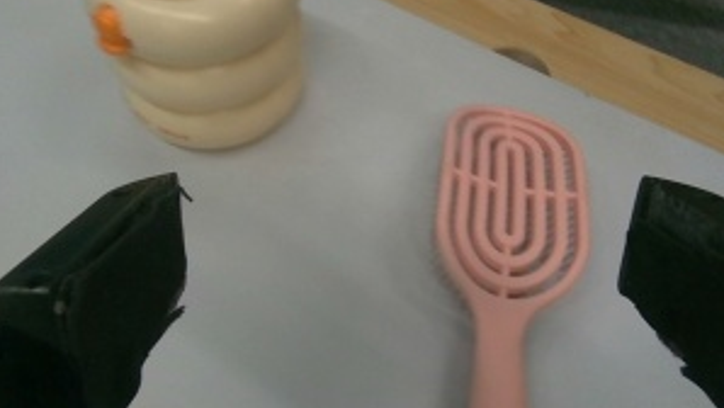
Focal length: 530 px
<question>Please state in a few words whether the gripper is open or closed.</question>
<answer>The gripper is open.</answer>
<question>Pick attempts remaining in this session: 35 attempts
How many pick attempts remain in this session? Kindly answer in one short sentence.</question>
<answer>There are 35 pick attempts remaining in this session.</answer>
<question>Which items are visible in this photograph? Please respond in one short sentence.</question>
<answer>A pink hairbrush and a cream-coloured ridged object with an orange detail are visible on a pale surface with a wooden edge.</answer>
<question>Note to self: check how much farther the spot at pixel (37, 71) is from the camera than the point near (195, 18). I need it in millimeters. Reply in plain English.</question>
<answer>97 mm behind.</answer>
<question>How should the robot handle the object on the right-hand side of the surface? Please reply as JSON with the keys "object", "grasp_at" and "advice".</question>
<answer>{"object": "pink hairbrush", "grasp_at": "handle", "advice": "Grip the handle firmly but gently, and avoid pressing on the slotted head."}</answer>
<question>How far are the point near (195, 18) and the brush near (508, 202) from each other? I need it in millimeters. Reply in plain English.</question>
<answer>Roughly 168 mm.</answer>
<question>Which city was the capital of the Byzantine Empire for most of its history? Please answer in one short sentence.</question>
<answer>Constantinople was the capital of the Byzantine Empire for most of its history.</answer>
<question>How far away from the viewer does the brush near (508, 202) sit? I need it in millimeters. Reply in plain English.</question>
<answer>Its depth is about 262 mm.</answer>
